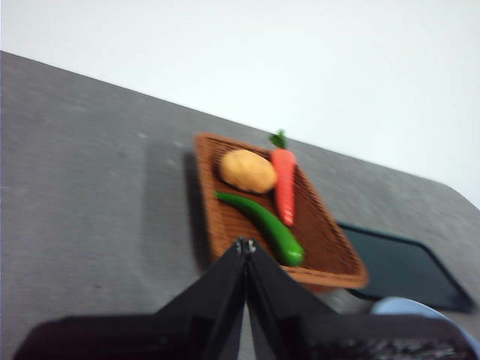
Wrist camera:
Question: Which vertical direction in the frame gets the basket at x=330, y=248 over to the plate at x=401, y=306?
Answer: Down.

Question: Is the pepper at x=262, y=226 sitting left or right of the plate at x=401, y=306 in the photo?
Answer: Left.

Question: Going by the photo, to move the fruit at x=247, y=169 to where the basket at x=330, y=248 is, would you go right or left?
Answer: Right.

Question: Moving the plate at x=401, y=306 horizontally to reach the carrot at x=284, y=192: right or left?
Answer: Left.

Question: To get to the pepper at x=262, y=226, what vertical direction in the photo does the fruit at x=247, y=169 need to move in?
Answer: Down.

Question: When the carrot at x=284, y=192 is moved to the plate at x=401, y=306, is the motion up or down in the image?
Answer: Down.

